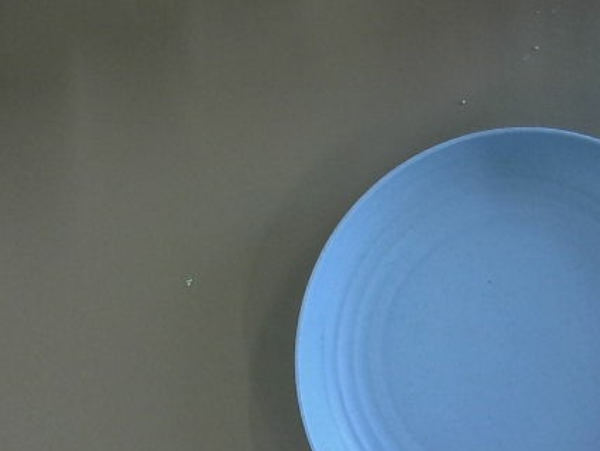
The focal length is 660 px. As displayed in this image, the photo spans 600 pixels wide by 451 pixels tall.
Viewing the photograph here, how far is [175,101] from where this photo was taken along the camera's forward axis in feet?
1.141

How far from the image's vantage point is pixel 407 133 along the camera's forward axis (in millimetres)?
348

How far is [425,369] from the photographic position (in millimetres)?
336

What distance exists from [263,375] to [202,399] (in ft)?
0.110

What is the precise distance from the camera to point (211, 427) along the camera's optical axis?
33.8 centimetres

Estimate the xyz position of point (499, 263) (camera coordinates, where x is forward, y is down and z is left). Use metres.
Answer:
(0.340, 0.020, -0.104)

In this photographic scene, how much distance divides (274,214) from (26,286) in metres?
0.133

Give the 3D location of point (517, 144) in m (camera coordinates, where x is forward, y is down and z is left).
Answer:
(0.325, -0.040, -0.108)

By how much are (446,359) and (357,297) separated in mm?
57

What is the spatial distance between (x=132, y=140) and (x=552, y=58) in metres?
0.227

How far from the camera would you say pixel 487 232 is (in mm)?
341

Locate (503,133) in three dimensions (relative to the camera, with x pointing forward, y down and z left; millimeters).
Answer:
(318, -45, -99)

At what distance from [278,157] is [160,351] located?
0.387 feet

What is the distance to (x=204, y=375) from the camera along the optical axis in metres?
0.340

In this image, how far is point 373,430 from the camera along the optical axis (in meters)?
0.331

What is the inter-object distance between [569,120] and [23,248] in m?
0.295

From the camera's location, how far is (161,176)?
0.345 meters

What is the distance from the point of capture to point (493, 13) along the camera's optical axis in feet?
1.151
